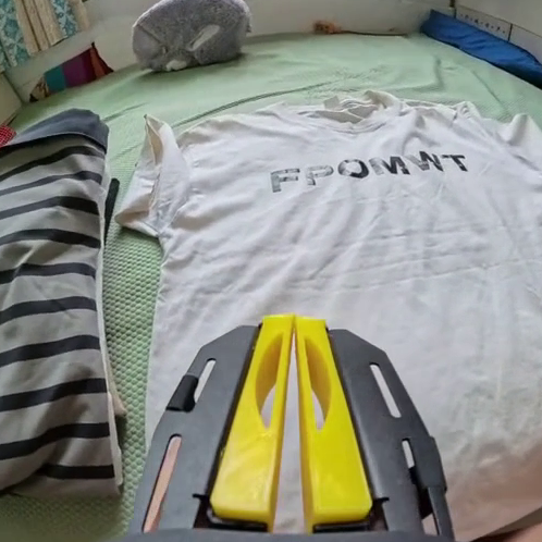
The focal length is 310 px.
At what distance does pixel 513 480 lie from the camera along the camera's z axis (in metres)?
0.18

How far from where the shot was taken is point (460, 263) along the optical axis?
314mm

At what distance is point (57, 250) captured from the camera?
27.7 cm

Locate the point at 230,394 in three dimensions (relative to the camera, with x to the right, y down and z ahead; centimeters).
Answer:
(-1.2, 3.5, 8.3)

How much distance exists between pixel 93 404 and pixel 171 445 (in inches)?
8.69

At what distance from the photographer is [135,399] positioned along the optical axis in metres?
0.28

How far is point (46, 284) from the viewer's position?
25.4 centimetres

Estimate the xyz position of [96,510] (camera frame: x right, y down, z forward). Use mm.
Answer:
(-186, 228, 215)

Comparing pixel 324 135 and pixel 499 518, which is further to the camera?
pixel 324 135

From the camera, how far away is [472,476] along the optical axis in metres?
0.19

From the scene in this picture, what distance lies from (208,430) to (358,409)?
0.138 ft

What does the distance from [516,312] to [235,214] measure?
36.4 cm

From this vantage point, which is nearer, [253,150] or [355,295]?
[355,295]

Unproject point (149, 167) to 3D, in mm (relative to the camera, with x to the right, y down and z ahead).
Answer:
(-199, -176, 479)

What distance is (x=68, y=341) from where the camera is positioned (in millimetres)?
241

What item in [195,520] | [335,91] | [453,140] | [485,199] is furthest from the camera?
[335,91]

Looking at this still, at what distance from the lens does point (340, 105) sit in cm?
58.1

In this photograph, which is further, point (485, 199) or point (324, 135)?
point (324, 135)

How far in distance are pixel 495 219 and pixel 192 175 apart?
44.9 centimetres

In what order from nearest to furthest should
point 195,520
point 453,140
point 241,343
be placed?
point 195,520, point 241,343, point 453,140

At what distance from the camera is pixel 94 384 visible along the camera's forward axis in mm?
237

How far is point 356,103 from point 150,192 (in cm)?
44.2

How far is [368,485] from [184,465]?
0.04m
